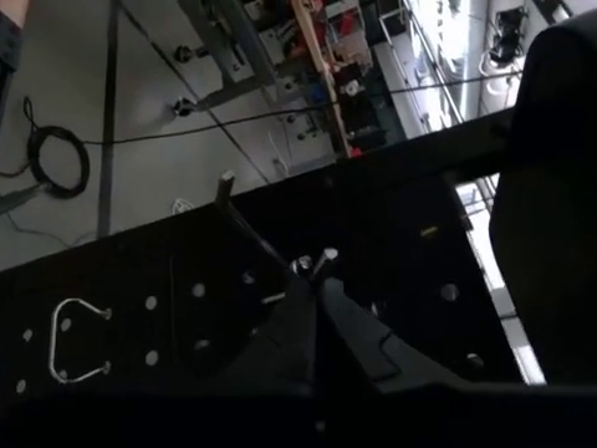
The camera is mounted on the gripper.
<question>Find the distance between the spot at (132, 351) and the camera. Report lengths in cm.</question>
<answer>Roughly 22.7 cm.</answer>
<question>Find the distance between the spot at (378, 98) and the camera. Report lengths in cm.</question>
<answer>Roughly 461.8 cm.</answer>
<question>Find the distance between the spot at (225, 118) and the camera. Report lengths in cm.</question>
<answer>Roughly 356.4 cm.</answer>
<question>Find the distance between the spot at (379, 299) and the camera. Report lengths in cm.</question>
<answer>Roughly 20.1 cm.</answer>
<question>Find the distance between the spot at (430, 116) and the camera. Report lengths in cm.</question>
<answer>Roughly 454.8 cm.</answer>
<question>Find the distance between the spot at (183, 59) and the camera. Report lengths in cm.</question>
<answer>Roughly 310.7 cm.</answer>
